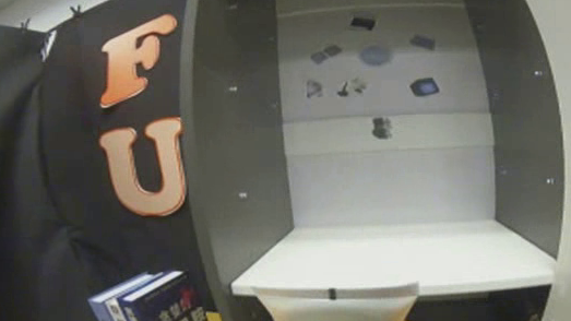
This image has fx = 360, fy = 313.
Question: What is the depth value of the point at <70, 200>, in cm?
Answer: It's about 98.8 cm away.

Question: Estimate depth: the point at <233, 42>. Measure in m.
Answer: About 0.493 m.

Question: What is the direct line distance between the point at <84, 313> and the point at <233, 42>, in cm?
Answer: approx 101.8 cm

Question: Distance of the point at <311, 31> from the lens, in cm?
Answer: Its depth is about 71.6 cm.

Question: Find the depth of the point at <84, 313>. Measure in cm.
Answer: 91.2 cm.

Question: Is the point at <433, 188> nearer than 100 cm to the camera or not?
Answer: Yes

